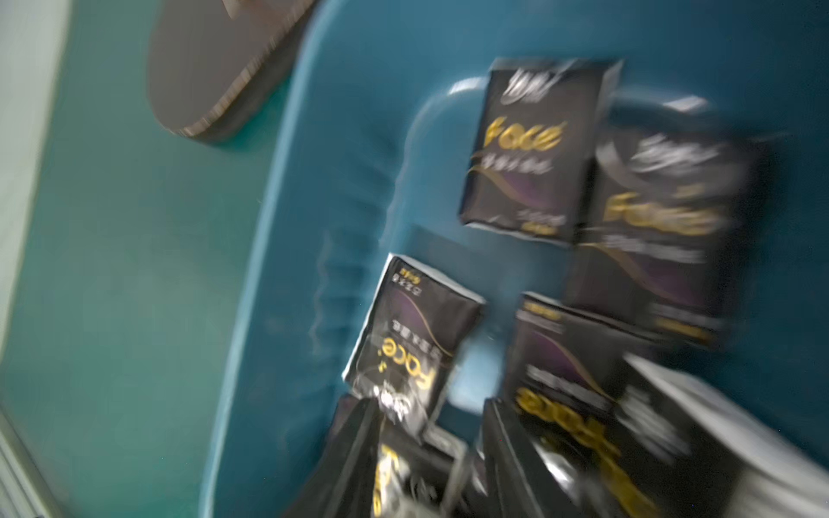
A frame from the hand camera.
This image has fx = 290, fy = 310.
State the distance between the gripper fingertips and the black pack at pixel (545, 110). Use millimetres. Digits only.
113
